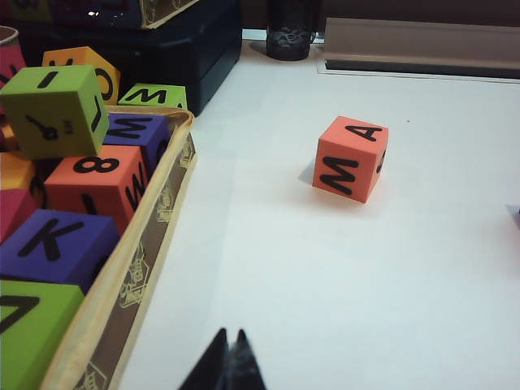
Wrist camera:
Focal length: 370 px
Would the orange block located at (x=351, y=158) be cut away before the middle if you cropped the photo bit by bit from its left side?
(1) yes
(2) no
2
If the gripper needs to reach the lime-green cube located at (x=56, y=110), does it go left or right from the camera's viewpoint?
(1) left
(2) right
1
In standard pixel coordinates, does the lime-green cube located at (x=56, y=110) have a smaller x-coordinate than the orange block located at (x=351, y=158)?
(1) yes
(2) no
1
